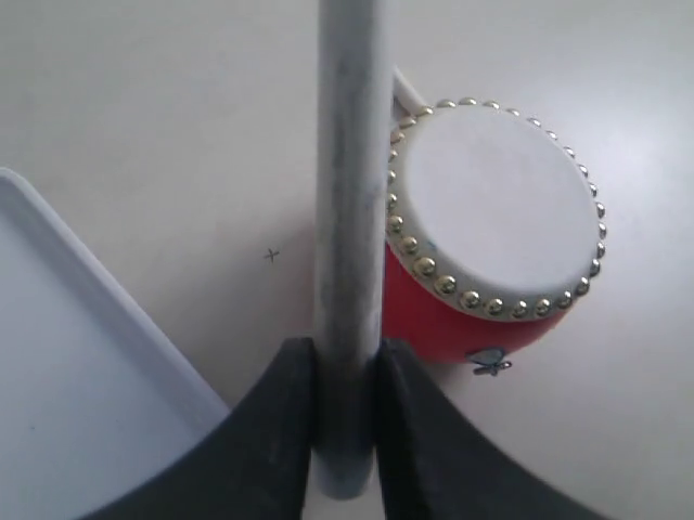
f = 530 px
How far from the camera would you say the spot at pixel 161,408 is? 272 mm
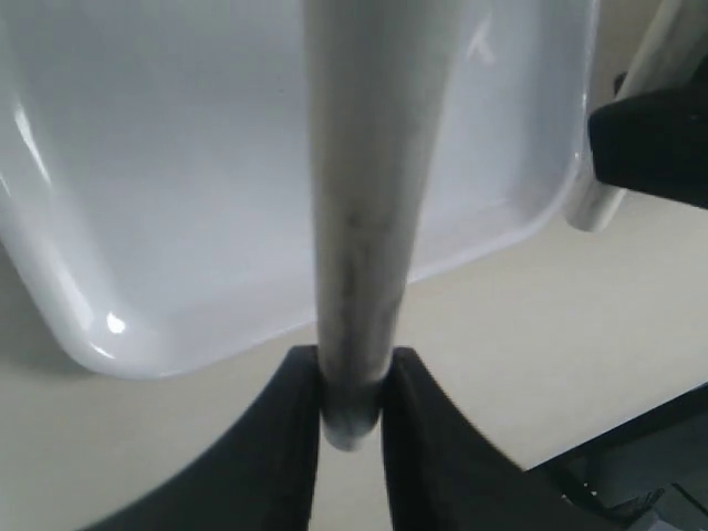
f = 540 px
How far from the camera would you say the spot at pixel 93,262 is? 159 mm
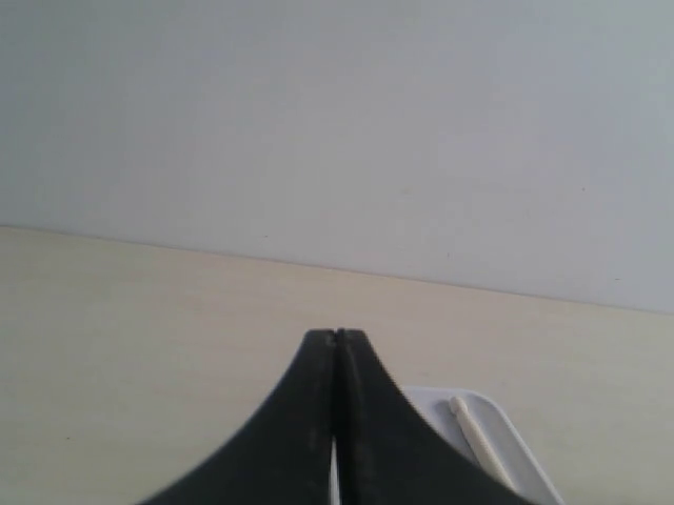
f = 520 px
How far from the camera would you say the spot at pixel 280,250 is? 685 mm
